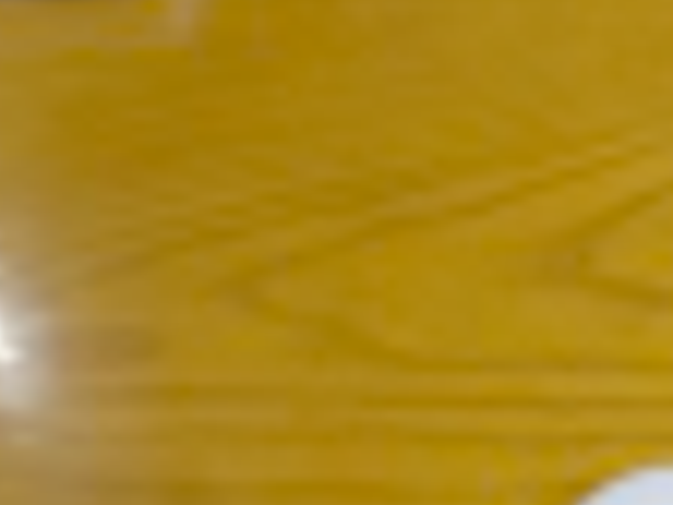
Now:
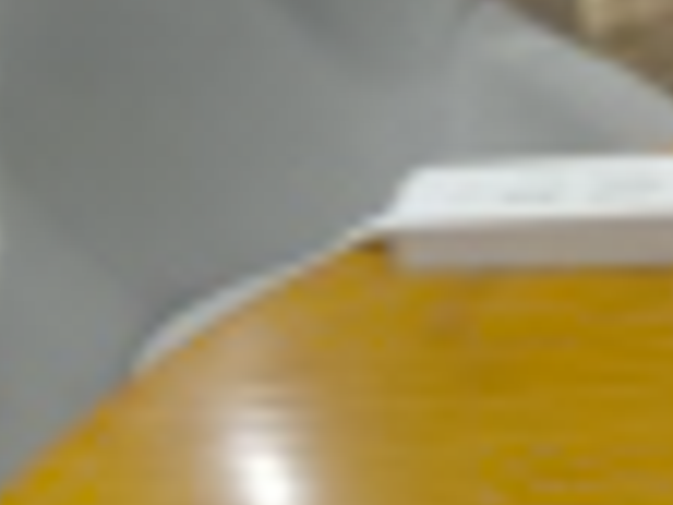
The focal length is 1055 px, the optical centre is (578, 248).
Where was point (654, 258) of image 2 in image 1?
out of view
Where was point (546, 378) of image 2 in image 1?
out of view
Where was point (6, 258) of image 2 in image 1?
out of view
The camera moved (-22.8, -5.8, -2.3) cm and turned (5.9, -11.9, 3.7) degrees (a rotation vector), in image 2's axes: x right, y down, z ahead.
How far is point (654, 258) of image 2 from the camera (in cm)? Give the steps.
In image 1: out of view, so can't triangulate
Depth ≈ 47.7 cm
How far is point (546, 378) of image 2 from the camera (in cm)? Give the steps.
In image 1: out of view, so can't triangulate
Depth ≈ 43.3 cm
